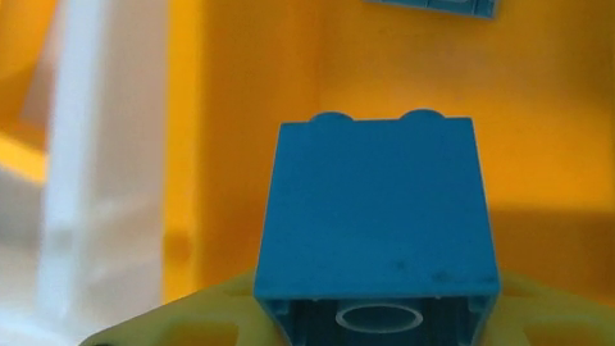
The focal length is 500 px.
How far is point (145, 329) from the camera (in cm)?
6.7
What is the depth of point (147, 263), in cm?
13.3
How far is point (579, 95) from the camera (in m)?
0.16
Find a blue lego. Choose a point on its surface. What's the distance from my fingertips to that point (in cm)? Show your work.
Where the fingertips would meet: at (382, 291), depth ≈ 9.3 cm
Blue lego: at (377, 269), depth ≈ 6.9 cm
Ahead = object depth - fingertip depth = 6.9 - 9.3 = -2.4 cm
Right of the fingertips ≈ -0.1 cm
Down from the fingertips ≈ -1.2 cm
Distance = √(ahead² + right² + down²) = √((-2.4)² + (-0.1)² + (-1.2)²) = 2.7 cm
